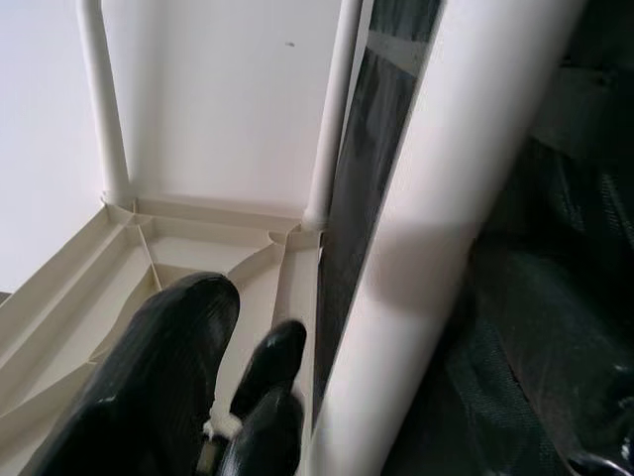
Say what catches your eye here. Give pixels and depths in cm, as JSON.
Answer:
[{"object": "leg", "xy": [446, 198], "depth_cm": 9.2}]

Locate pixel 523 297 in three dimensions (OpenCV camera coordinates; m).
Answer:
(0.039, 0.012, 0.075)

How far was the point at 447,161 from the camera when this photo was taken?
8.9 cm

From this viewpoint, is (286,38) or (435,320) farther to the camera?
(286,38)

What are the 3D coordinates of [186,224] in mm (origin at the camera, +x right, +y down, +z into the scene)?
(-204, -13, 625)

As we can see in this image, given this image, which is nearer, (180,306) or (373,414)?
(180,306)

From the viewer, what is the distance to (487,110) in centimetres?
8.3

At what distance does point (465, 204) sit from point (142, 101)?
25.45 inches

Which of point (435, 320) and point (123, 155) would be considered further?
point (123, 155)

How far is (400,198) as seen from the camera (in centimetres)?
9.8

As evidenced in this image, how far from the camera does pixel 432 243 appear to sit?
97 mm

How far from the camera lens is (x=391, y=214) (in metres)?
0.101

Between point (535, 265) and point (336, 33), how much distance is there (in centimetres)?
56.3

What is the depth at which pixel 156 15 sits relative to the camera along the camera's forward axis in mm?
565

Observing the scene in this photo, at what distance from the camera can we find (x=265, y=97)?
605 mm

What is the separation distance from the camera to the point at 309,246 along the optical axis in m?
0.638

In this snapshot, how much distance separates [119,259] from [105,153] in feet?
0.570

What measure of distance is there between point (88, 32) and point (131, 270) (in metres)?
0.332
